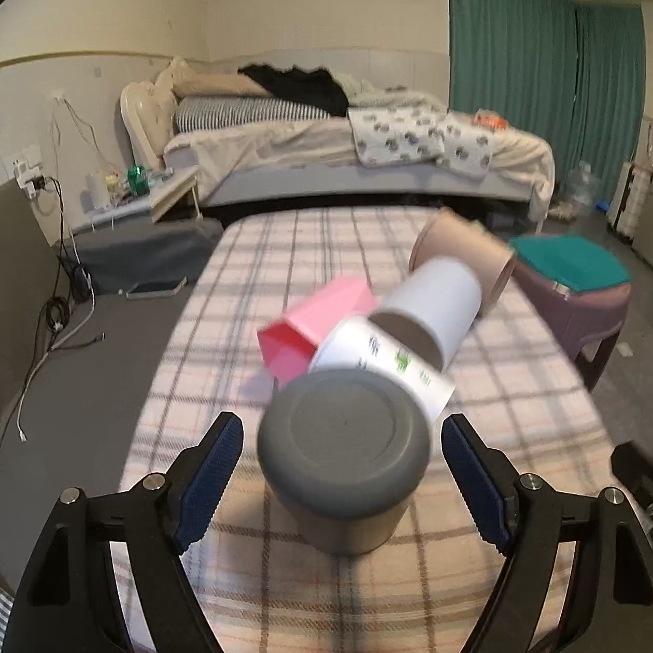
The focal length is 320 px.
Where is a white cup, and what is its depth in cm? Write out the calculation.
Pixel: (354, 342)
Opposite edges: (325, 339), (451, 394)
Span in pixels = √((451 - 325)² + (394 - 339)²) = 137 px
Physical span ≈ 8.3 cm
Distance from the camera = focal length × physical span / span in pixels = 320 × 8.3 / 137 = 19.4 cm
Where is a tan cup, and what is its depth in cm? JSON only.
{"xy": [446, 235], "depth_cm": 28.4}
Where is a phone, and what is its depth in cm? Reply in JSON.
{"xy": [150, 289], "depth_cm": 71.5}
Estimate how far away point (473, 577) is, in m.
0.136
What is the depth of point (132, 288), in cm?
72.2
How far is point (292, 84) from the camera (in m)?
1.214
